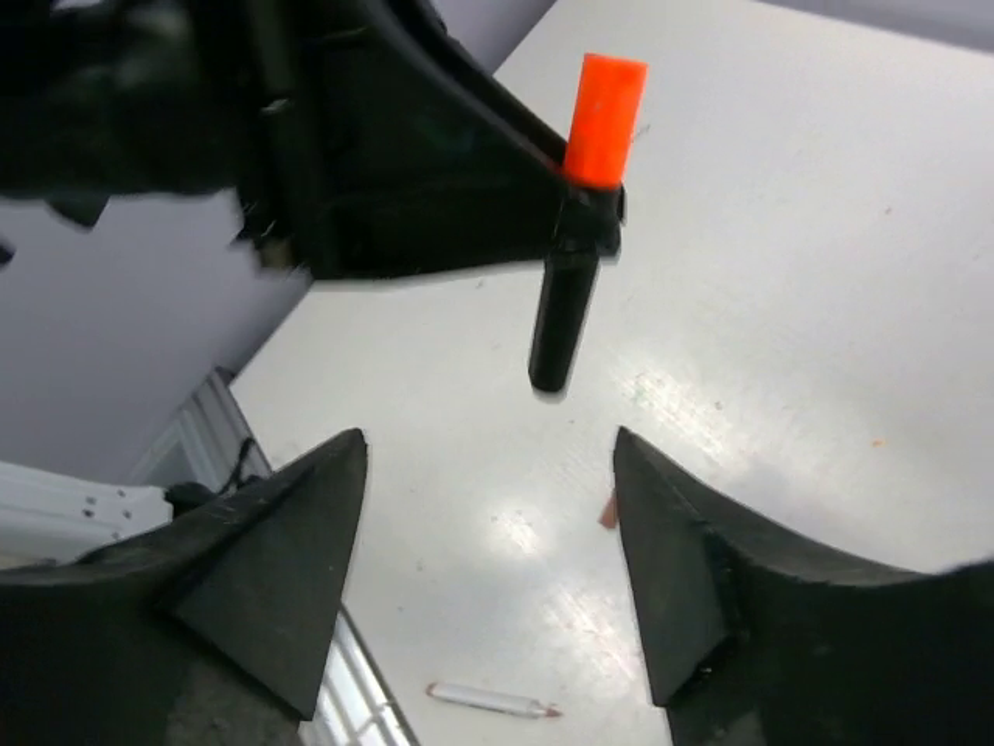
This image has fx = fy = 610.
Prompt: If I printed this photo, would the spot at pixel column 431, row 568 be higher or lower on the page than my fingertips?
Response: Lower.

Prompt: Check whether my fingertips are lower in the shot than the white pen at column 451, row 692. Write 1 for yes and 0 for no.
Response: 0.

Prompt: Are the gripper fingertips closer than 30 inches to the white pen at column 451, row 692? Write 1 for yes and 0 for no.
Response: 1

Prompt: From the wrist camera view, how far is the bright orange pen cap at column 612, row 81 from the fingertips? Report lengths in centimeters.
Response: 9.5 centimeters.

